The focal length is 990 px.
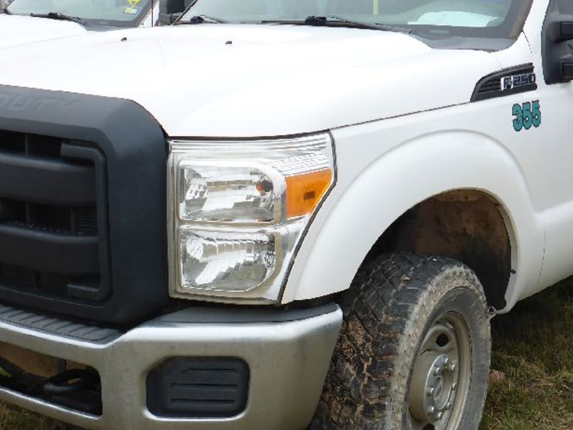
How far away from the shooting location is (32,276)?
274 centimetres

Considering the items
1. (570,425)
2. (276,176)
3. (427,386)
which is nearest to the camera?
(276,176)

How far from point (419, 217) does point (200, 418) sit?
3.82ft

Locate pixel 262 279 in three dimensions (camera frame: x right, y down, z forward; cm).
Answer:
(-6, 16, 246)

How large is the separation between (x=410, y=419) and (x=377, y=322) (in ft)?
1.38

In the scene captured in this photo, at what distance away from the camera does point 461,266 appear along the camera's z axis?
3053 mm

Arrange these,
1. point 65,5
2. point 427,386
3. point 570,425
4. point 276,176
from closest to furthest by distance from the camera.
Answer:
1. point 276,176
2. point 427,386
3. point 570,425
4. point 65,5

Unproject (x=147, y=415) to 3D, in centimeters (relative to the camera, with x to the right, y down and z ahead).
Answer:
(-35, 51, 254)

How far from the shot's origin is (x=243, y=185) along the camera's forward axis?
8.00 ft

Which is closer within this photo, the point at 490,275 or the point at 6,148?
the point at 6,148

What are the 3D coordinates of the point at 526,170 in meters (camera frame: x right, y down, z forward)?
(0.82, -0.15, 3.32)

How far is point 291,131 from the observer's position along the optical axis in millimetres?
2460

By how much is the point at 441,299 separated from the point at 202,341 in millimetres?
803

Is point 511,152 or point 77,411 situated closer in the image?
point 77,411

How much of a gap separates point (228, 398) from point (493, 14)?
175 cm

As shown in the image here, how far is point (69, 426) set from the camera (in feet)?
12.0

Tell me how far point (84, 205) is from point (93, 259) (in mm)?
141

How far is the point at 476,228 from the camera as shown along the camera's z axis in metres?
3.44

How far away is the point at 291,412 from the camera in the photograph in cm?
259

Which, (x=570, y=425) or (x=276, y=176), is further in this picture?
(x=570, y=425)

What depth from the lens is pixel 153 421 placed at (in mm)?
2548

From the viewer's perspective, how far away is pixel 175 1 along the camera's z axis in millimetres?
4729

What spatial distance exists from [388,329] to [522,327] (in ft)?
6.48
